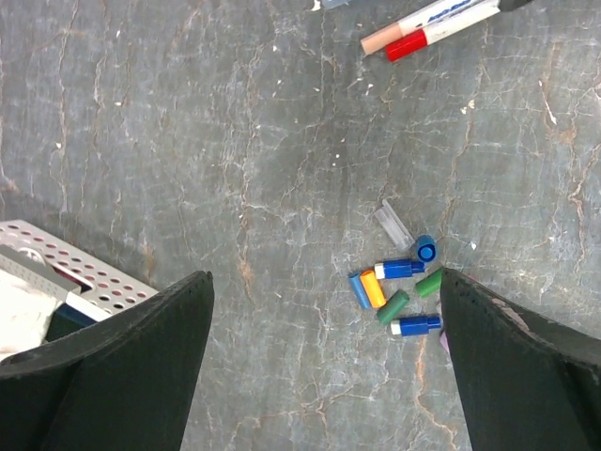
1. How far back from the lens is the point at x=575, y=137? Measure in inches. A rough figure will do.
Looks like 11 inches.
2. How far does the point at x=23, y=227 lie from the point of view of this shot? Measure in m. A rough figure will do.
About 0.41 metres from the camera.
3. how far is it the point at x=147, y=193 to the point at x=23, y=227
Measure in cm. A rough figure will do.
Roughly 13 centimetres in a straight line.
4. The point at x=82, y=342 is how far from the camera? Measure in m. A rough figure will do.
It's about 0.09 metres away.
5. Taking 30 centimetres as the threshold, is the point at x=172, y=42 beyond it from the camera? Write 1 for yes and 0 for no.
1
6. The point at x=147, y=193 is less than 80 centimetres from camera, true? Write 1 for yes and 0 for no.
1
